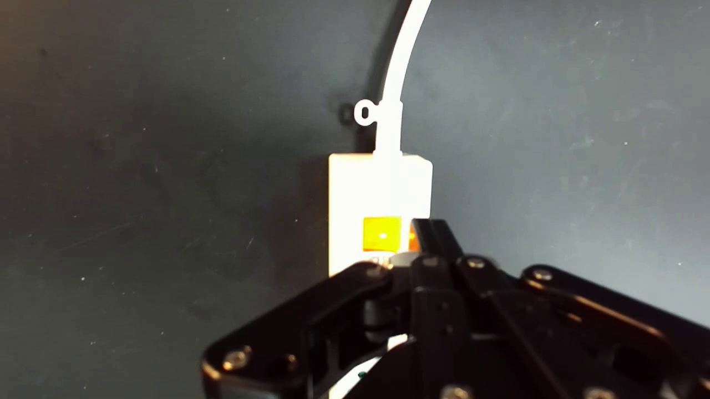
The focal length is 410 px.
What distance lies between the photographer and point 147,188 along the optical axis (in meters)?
0.23

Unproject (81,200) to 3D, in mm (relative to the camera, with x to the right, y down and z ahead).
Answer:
(-149, 0, 220)

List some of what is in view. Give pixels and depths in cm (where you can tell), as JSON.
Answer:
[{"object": "yellow lit switch", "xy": [382, 234], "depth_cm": 21.0}, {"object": "orange switch", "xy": [414, 239]}]

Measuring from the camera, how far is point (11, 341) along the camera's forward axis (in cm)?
23.0

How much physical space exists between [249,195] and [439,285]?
0.499 feet

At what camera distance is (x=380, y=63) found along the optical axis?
0.758ft

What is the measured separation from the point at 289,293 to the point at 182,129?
115mm

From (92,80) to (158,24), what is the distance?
0.145 ft

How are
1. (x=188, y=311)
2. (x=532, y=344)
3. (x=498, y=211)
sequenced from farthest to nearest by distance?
(x=498, y=211)
(x=188, y=311)
(x=532, y=344)

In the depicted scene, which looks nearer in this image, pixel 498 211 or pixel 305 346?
pixel 305 346

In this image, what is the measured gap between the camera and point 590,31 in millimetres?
250

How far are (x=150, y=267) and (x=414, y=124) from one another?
0.577ft

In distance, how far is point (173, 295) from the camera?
9.51 inches

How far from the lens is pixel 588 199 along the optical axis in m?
0.28

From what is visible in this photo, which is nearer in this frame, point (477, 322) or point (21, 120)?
point (477, 322)

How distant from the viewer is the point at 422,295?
102mm

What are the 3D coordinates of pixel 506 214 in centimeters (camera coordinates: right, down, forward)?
(9.9, 0.9, 27.0)

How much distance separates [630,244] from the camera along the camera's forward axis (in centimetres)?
29.5
